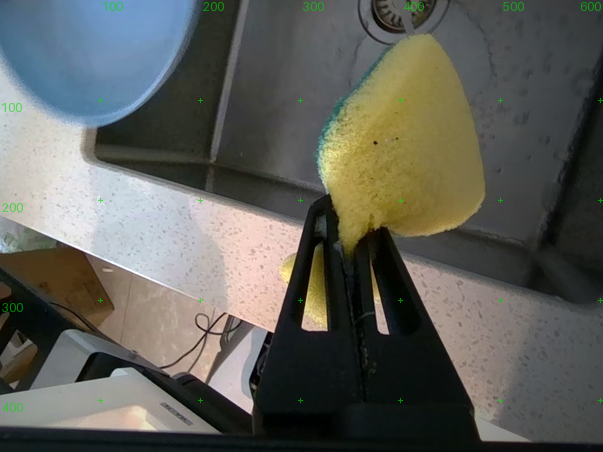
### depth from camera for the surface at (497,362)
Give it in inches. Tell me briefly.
11.3 inches or so.

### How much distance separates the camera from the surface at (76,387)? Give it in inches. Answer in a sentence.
It's about 14.5 inches away.

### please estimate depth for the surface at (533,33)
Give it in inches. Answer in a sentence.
The camera is 17.9 inches from the surface at (533,33).

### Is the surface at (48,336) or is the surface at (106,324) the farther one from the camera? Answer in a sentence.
I'd go with the surface at (106,324).

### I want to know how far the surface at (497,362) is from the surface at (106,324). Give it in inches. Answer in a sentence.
I get 68.0 inches.

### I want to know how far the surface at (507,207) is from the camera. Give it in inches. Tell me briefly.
About 18.7 inches from the camera.

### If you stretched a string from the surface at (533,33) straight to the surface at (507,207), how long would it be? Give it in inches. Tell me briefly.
Around 7.9 inches, point to point.

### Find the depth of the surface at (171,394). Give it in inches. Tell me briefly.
18.0 inches from the camera.

